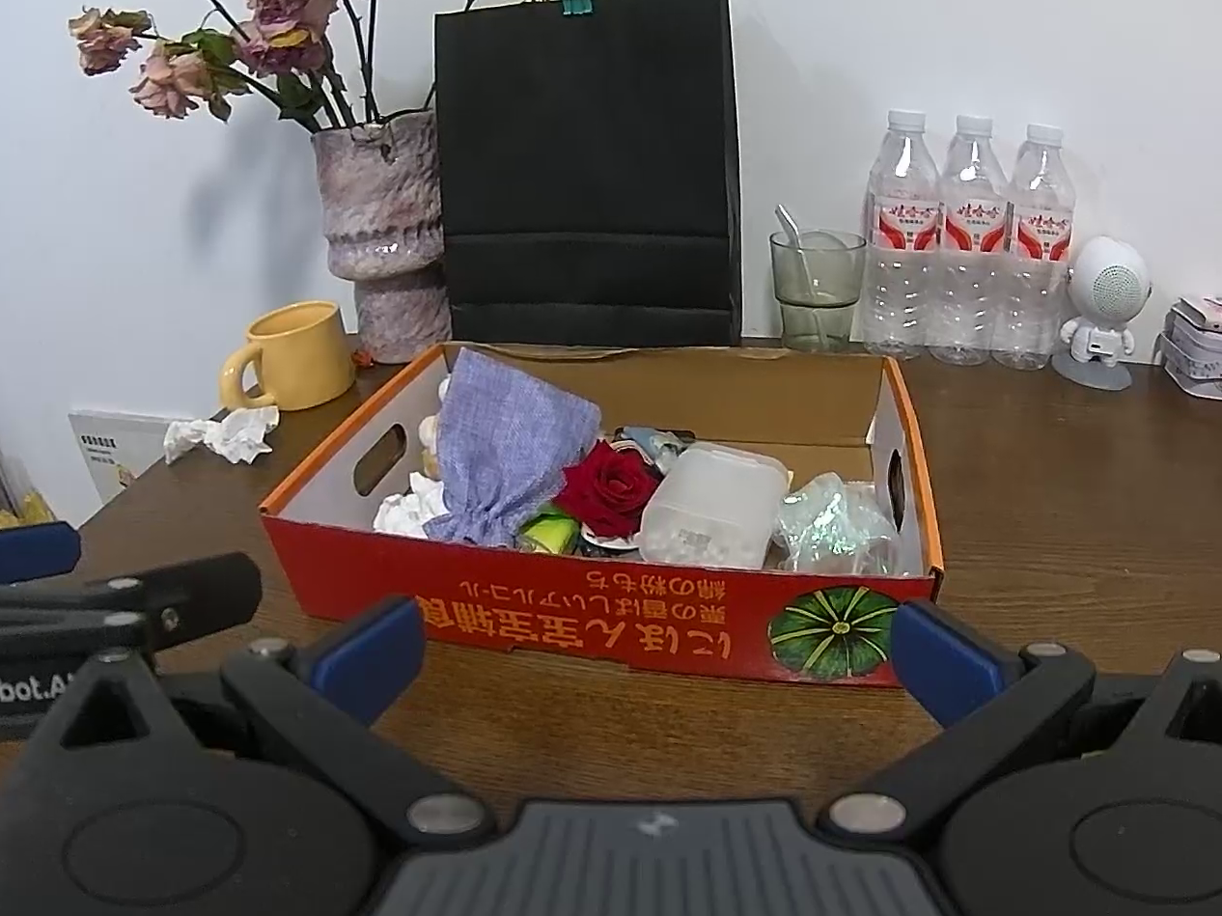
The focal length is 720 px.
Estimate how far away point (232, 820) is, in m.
0.048
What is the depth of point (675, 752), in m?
0.287
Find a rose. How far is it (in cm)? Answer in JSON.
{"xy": [607, 493], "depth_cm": 38.5}
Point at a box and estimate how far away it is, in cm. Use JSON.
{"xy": [843, 414], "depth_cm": 48.9}
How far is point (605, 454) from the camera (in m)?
0.406
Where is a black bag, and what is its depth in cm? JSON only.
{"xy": [586, 118], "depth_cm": 53.6}
